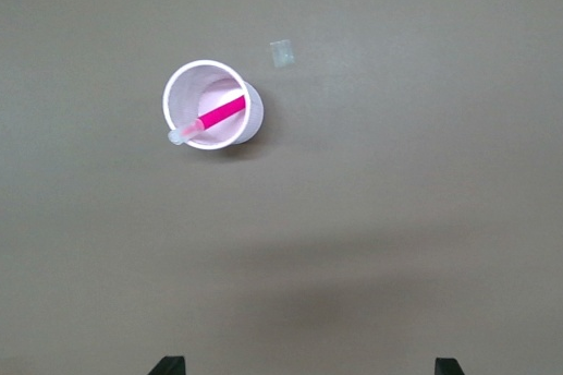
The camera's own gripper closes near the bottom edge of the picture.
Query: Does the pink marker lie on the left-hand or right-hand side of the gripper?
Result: left
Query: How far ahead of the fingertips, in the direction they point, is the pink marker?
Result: 26.3 cm
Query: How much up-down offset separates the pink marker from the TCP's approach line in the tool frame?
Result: up 11.0 cm
